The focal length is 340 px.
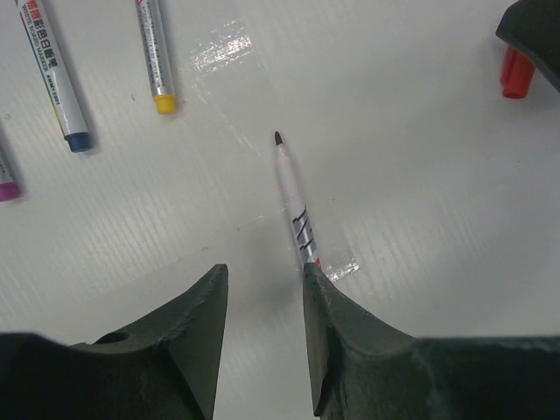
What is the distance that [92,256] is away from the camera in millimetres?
173

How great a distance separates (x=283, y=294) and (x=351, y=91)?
0.368 feet

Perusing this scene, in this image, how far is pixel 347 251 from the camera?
18.3 cm

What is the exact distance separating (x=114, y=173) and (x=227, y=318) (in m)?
0.10

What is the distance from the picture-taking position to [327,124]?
6.89 inches

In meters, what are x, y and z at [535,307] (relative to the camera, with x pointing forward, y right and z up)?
(0.196, 0.146, -0.055)

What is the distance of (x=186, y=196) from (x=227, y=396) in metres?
0.11

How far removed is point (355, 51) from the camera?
0.17 meters

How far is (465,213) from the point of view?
186mm

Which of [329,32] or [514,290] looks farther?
[514,290]

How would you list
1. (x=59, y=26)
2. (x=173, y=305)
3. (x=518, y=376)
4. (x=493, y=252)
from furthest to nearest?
1. (x=493, y=252)
2. (x=59, y=26)
3. (x=173, y=305)
4. (x=518, y=376)

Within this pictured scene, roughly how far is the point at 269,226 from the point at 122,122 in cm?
9.0

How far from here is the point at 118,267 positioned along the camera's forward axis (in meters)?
0.17

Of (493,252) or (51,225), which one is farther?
(493,252)

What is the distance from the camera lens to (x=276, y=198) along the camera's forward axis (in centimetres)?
17.7

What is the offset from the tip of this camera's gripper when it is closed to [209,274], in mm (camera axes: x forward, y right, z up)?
(-21, -20, 2)

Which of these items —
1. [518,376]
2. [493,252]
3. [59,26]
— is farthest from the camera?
[493,252]

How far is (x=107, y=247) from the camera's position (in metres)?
0.17

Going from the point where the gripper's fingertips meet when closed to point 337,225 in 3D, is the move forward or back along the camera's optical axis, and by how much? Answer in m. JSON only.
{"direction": "forward", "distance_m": 0.033}

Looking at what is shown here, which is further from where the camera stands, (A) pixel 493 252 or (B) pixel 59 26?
(A) pixel 493 252

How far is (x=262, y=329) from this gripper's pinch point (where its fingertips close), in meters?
0.05

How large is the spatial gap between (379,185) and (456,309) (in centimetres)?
8.5

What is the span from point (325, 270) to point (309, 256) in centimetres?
1.3

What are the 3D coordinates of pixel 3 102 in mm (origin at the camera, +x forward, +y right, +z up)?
(162, -136, 53)

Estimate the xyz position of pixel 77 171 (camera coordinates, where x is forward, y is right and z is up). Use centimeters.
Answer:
(16.8, -10.3, 2.1)

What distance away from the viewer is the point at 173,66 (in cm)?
16.7

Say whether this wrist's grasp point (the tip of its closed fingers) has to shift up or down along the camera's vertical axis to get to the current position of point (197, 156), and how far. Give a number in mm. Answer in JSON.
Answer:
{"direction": "up", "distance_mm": 54}
